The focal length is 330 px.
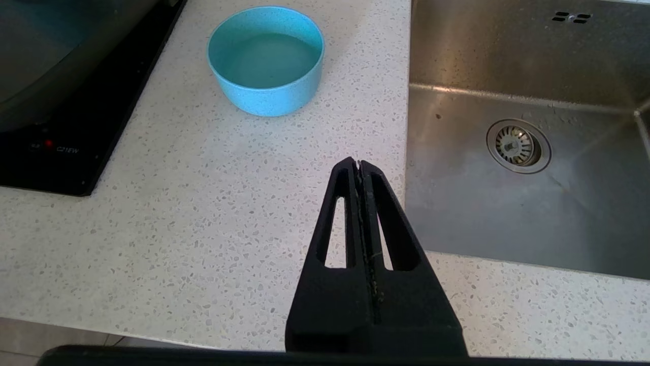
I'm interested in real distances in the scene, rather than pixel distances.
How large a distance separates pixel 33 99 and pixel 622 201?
65.2 centimetres

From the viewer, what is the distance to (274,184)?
31.3 centimetres

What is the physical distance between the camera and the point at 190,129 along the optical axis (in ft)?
1.11

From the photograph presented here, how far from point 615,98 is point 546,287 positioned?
0.38 meters

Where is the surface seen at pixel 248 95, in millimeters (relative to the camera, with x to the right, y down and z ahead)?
(-72, -82, 300)

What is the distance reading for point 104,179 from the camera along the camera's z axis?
1.016ft

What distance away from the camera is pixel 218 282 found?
0.27 meters

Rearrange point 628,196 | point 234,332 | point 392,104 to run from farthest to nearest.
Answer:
point 628,196 → point 392,104 → point 234,332

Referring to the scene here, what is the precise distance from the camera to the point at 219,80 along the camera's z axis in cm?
30.1

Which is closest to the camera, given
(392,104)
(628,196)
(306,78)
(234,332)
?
(234,332)

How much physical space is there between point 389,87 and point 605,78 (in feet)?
1.12

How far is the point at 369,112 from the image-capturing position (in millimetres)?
356

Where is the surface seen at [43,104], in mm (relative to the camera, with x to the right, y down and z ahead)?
(-248, -70, 284)

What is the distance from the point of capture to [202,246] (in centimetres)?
28.4

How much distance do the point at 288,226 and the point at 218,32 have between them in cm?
20.4

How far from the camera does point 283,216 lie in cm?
29.9

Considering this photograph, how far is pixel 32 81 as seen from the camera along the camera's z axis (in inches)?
9.92

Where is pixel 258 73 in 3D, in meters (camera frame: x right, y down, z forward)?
(-0.075, -0.123, 0.362)

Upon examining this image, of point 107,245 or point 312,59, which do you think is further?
point 312,59

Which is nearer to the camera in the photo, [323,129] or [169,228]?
[169,228]

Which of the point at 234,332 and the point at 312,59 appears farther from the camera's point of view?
the point at 312,59

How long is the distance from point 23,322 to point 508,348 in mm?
387

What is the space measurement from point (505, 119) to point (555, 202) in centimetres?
14.1
